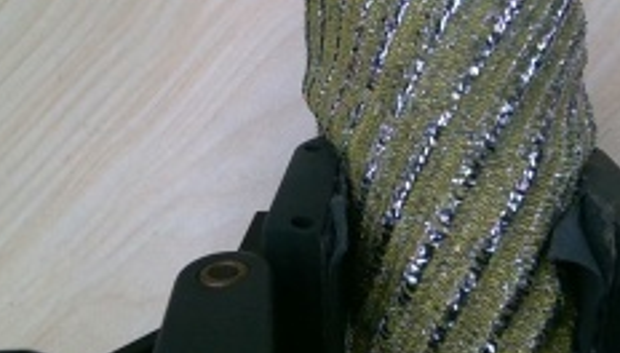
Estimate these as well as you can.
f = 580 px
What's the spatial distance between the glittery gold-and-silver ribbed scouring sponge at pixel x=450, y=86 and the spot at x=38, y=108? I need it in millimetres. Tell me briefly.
approx 165 mm
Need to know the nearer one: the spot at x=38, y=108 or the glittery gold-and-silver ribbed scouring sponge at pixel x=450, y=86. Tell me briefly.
Should be the glittery gold-and-silver ribbed scouring sponge at pixel x=450, y=86.
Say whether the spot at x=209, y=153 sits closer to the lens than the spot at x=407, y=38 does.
no
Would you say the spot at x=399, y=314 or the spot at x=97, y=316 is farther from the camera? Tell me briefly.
It's the spot at x=97, y=316.
